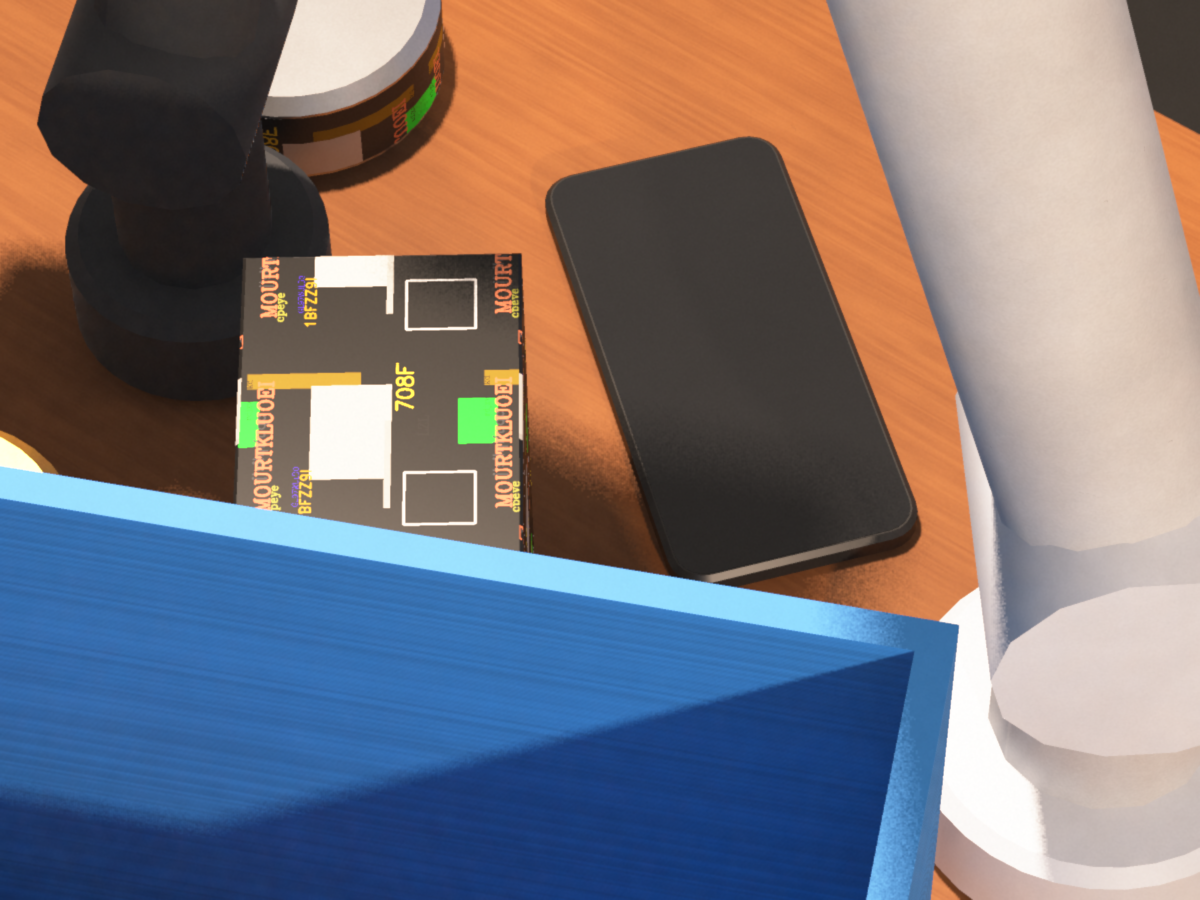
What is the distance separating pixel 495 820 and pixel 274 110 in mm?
301

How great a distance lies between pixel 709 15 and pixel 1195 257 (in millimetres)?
163

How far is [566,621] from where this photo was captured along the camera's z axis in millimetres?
908

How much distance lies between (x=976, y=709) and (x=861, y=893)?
0.433 feet

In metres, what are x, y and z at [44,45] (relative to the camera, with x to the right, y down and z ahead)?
(-0.162, -0.118, 1.273)

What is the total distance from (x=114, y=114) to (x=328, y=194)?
143 millimetres

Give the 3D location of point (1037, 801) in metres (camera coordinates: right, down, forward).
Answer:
(0.109, 0.087, 1.083)

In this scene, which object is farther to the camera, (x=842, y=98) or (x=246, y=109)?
(x=842, y=98)

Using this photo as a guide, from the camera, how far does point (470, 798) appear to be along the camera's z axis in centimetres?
97.7

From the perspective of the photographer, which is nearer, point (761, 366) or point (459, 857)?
point (459, 857)

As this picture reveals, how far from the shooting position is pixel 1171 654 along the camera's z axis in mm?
1001

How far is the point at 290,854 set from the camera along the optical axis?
101.6 cm

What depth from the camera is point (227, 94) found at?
1101mm

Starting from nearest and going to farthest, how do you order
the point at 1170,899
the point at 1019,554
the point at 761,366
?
the point at 1019,554 < the point at 1170,899 < the point at 761,366

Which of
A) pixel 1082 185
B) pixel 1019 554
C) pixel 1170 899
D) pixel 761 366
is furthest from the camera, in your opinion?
pixel 761 366

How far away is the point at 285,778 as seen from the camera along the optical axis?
0.99m

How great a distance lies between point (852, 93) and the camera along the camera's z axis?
1.26 m

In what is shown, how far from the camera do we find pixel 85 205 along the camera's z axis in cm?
119.4

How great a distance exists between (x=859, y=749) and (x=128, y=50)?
0.29m

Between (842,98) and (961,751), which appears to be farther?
(842,98)

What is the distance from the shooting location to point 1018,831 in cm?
107.8

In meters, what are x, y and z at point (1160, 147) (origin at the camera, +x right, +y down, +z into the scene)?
(0.116, -0.063, 0.905)

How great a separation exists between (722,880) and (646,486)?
0.21 m
